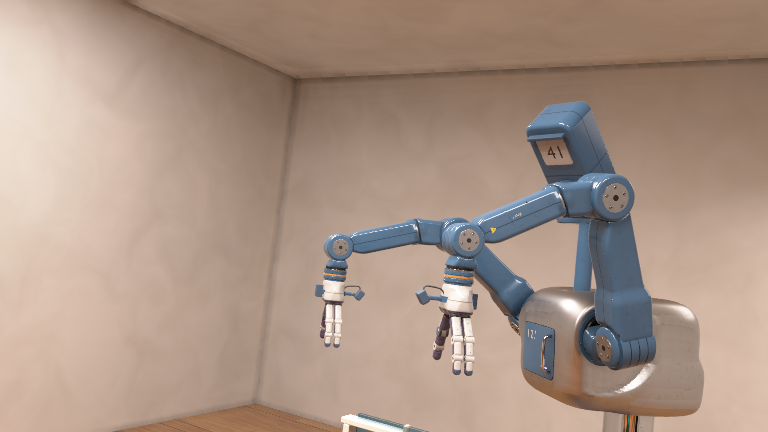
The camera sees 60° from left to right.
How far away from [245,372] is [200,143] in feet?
6.109

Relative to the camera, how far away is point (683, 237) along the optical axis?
389.1cm

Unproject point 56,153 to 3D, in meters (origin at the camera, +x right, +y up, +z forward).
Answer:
(-1.873, 0.358, 3.792)

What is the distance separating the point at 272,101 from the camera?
17.433 ft

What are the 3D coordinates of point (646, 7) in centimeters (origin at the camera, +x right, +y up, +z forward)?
(129.8, 103.1, 327.7)

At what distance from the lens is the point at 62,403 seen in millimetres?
3938

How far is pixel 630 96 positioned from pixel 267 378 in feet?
11.327

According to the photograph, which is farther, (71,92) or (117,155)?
(117,155)

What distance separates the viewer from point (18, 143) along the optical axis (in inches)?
141.81

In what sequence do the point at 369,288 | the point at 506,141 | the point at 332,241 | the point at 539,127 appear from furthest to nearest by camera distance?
the point at 369,288 > the point at 506,141 > the point at 332,241 > the point at 539,127

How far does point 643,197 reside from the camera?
4.030 metres

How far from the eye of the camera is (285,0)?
3769 mm

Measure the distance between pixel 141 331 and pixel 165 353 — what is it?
0.915 ft

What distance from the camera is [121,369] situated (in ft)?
14.027

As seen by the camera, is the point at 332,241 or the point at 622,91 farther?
the point at 622,91

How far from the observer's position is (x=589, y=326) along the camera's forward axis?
4.890 feet

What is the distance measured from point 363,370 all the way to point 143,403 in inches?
60.55

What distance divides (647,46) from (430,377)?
2.550 m

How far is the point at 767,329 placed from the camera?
362.5cm

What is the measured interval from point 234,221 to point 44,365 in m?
1.687

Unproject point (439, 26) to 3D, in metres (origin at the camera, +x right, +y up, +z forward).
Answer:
(0.326, 1.113, 3.893)

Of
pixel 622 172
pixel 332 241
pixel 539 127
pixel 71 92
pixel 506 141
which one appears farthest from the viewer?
pixel 506 141
